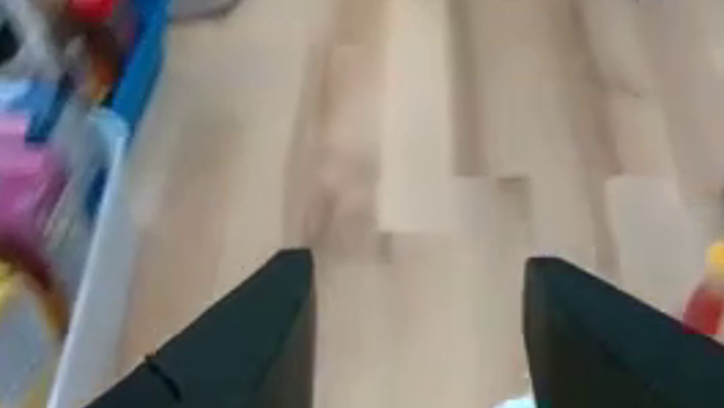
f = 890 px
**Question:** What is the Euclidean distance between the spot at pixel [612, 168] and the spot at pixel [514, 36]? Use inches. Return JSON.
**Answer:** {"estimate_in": 5.3}

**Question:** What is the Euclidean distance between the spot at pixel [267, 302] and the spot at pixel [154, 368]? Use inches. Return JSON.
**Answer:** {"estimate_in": 0.7}

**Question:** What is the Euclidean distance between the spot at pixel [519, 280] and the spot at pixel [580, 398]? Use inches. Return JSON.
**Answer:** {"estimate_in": 15.9}

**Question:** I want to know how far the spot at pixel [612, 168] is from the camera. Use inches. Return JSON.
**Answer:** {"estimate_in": 21.2}

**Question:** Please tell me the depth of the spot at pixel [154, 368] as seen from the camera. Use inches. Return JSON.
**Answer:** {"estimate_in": 3.0}

